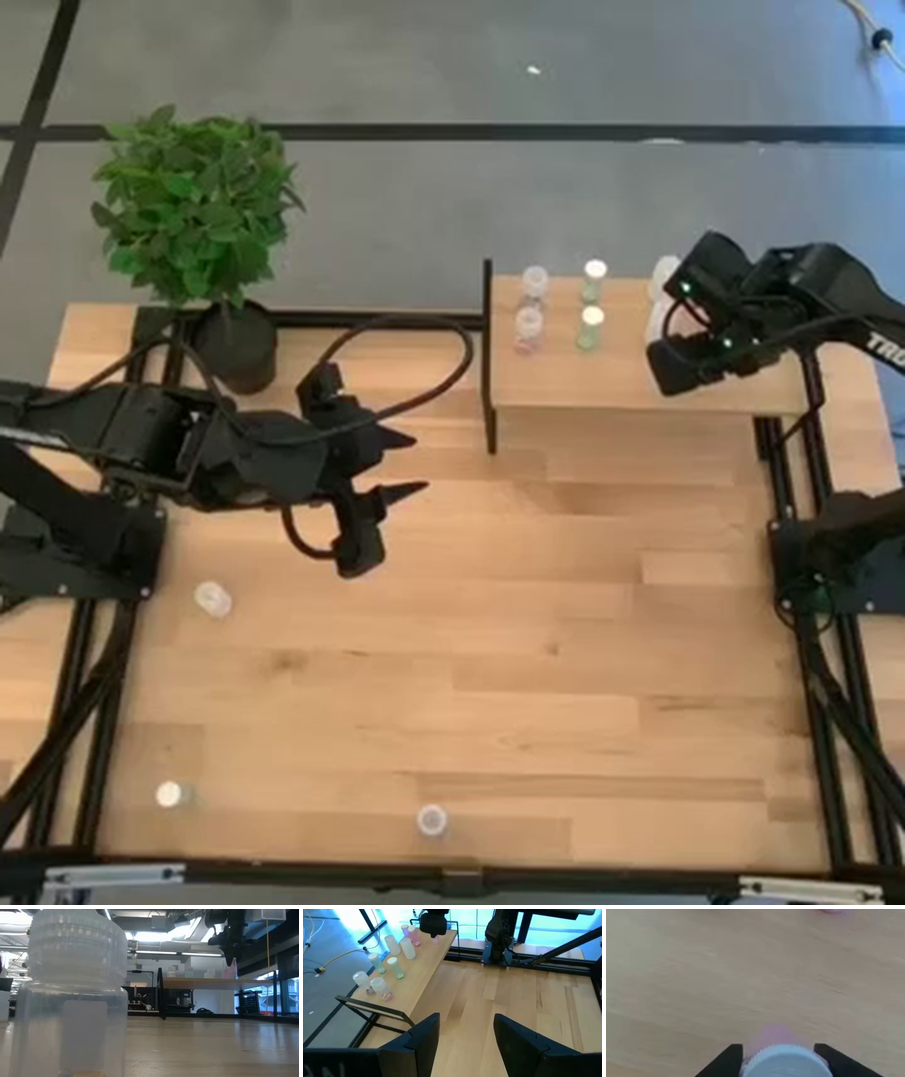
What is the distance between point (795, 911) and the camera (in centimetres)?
16.5

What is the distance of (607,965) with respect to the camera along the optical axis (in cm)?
15.2

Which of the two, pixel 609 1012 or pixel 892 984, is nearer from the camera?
pixel 609 1012

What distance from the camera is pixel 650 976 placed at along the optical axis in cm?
15.5

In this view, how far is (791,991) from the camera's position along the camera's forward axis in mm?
165

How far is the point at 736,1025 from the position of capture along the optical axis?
16.1 centimetres

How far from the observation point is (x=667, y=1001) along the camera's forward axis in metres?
0.16

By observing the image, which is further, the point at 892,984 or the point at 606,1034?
the point at 892,984

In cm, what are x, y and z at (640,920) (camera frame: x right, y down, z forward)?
(-5.6, -3.5, 15.4)

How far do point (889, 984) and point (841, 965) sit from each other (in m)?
0.03

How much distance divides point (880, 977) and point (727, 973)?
3.25 inches

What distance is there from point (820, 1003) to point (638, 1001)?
92 millimetres

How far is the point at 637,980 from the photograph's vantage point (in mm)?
154

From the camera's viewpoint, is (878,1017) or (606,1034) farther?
(878,1017)

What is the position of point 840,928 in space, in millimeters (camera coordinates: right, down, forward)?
(45, -34, 169)

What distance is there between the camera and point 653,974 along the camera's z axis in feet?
0.51

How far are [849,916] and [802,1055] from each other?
0.372ft

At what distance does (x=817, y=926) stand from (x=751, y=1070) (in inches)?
4.32

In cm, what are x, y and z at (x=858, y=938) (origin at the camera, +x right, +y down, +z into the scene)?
(5.4, -2.8, 17.0)

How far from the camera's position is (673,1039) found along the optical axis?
157 mm
